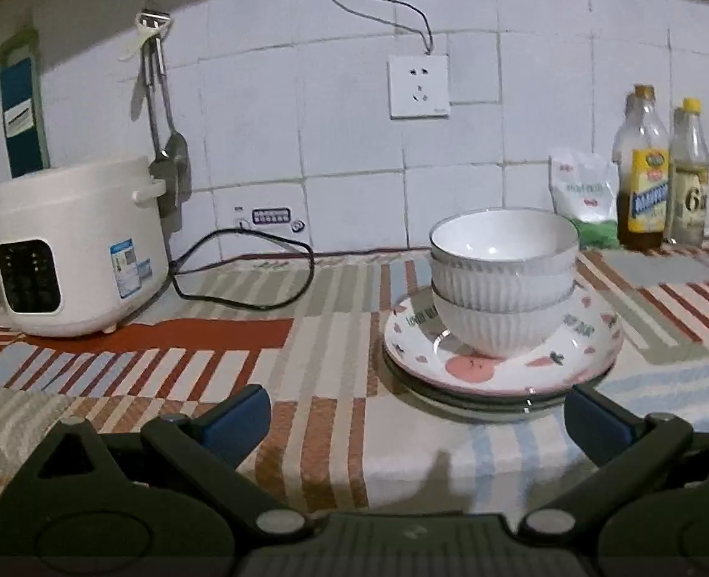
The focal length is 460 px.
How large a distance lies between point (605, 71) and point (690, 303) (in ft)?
1.271

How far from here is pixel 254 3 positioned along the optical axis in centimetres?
58.7

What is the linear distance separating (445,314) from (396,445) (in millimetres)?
107

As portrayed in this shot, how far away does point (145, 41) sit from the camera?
0.593m

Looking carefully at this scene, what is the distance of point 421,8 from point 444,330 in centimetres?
47.2

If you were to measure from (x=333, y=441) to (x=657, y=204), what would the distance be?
601 mm

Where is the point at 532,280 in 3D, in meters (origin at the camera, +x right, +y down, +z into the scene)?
(0.122, -0.006, 0.302)

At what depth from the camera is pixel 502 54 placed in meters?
0.592

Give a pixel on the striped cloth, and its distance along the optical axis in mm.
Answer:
[345, 345], 463 mm

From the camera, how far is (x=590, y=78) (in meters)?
0.590

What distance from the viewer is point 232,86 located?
2.098ft

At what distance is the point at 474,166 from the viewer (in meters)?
0.663

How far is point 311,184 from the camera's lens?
0.691 meters

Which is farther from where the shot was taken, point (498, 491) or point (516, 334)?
point (516, 334)

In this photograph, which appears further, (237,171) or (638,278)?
(237,171)

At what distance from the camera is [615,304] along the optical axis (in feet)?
1.546

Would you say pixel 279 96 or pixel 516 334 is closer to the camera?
pixel 516 334

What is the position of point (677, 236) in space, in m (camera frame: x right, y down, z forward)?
(0.524, -0.085, 0.615)
